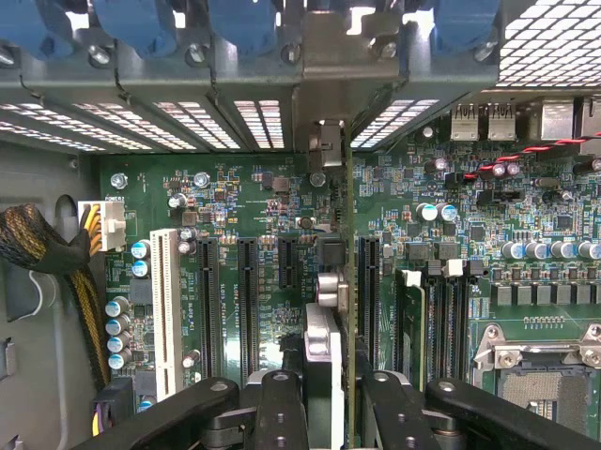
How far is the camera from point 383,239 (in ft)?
0.627

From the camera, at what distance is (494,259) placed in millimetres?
193

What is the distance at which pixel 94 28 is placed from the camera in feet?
0.248

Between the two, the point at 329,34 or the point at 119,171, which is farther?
the point at 119,171

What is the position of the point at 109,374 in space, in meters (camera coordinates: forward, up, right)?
(0.193, -0.077, -0.100)

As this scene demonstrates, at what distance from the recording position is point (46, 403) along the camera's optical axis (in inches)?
6.15

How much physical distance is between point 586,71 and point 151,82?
0.148 m

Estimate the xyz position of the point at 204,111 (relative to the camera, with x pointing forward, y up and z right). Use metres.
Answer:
(0.103, 0.033, -0.027)

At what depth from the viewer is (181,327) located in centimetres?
19.1

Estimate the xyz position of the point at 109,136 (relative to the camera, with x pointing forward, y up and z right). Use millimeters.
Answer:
(138, 35, -72)

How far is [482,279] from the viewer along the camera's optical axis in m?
0.194

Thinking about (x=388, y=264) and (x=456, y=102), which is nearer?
(x=456, y=102)

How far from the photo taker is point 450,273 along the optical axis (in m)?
0.174

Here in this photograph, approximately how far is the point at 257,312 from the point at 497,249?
13.0 cm

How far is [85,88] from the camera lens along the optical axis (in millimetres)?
81

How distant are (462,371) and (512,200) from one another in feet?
0.305

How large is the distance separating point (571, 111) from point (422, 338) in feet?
0.393

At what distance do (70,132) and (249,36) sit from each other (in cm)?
8.9

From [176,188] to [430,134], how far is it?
0.424 feet

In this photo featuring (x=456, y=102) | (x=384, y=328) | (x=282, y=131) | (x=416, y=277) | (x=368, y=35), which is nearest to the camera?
(x=368, y=35)

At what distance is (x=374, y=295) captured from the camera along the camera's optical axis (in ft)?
0.614

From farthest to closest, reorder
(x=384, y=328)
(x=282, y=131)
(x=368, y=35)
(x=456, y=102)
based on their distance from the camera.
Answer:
(x=384, y=328) → (x=282, y=131) → (x=456, y=102) → (x=368, y=35)

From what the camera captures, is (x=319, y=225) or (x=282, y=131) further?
(x=319, y=225)
